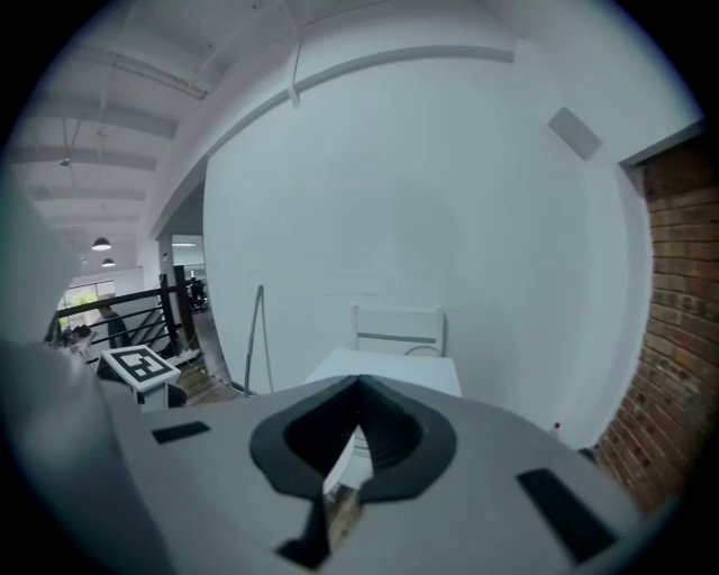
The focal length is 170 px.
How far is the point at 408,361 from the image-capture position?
54.4 centimetres

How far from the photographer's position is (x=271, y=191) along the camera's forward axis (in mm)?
771

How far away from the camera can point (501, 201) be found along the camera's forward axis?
1.509ft

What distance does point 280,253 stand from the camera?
79.9 cm

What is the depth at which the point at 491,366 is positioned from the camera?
0.541m

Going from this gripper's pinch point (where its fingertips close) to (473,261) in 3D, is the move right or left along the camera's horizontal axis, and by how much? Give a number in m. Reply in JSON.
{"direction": "right", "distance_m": 0.398}

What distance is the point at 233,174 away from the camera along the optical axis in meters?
0.870

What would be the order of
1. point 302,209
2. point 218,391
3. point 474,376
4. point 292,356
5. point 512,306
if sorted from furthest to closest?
point 218,391
point 292,356
point 302,209
point 474,376
point 512,306

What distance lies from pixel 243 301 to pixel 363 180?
0.995m

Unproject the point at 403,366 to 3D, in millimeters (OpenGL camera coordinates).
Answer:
(138, -255, -517)

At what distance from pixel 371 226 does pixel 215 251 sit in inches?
47.91

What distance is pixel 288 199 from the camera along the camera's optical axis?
74.0cm

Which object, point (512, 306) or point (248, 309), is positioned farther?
point (248, 309)

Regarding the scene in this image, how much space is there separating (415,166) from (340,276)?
1.725ft

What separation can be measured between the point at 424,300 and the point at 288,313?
0.662 meters

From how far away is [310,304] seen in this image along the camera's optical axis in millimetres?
778

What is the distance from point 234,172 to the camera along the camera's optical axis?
33.97 inches

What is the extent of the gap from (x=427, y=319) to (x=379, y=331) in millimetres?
192

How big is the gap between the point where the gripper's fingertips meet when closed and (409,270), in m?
0.546

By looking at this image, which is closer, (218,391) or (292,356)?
(292,356)

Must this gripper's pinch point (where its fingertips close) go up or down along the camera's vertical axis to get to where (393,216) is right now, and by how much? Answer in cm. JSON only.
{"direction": "up", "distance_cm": 32.4}

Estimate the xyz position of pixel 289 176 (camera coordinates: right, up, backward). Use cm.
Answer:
(-36.2, 56.1, -72.1)

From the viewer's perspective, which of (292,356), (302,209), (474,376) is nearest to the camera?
(474,376)

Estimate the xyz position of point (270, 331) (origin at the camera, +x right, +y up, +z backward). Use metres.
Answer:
(-0.537, -0.254, -0.910)

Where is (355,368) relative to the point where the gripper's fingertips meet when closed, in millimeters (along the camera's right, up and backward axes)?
(-13, -211, -420)

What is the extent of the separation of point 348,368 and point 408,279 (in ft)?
1.243
